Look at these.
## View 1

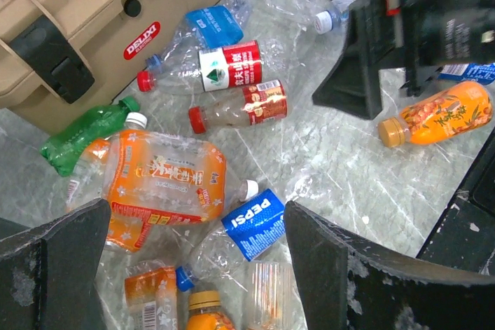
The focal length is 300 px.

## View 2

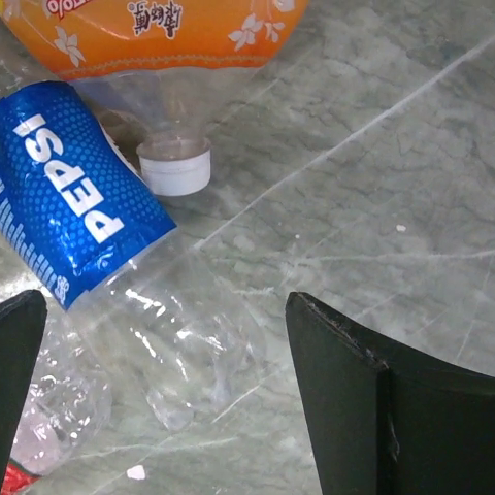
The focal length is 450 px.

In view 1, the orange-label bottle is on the right.
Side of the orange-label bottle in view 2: left.
